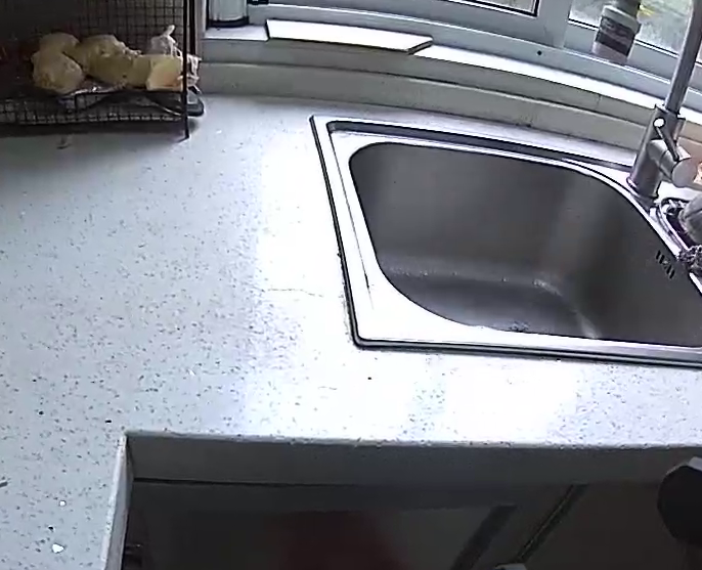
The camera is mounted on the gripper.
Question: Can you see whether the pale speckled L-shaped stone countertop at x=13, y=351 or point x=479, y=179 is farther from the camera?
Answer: Point x=479, y=179

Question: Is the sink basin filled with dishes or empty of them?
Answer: Empty of dishes

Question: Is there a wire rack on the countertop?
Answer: Yes, at the upper left

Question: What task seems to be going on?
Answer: Unclear; possibly a kitchen chore near the sink

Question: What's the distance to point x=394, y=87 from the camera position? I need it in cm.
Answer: 81.7 cm

